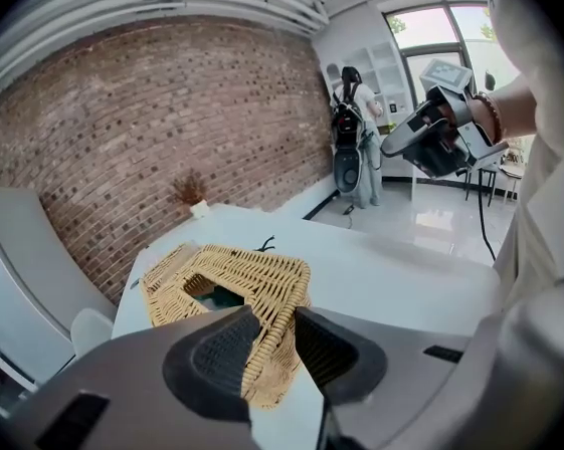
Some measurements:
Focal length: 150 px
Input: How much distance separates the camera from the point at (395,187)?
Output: About 198.2cm.
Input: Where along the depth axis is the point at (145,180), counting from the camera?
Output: About 77.4cm.
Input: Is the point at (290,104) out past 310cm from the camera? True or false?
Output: False.
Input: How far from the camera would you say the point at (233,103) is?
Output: About 108.5cm.
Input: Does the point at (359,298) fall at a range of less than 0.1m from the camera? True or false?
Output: False.
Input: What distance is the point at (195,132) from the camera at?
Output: About 94.2cm.
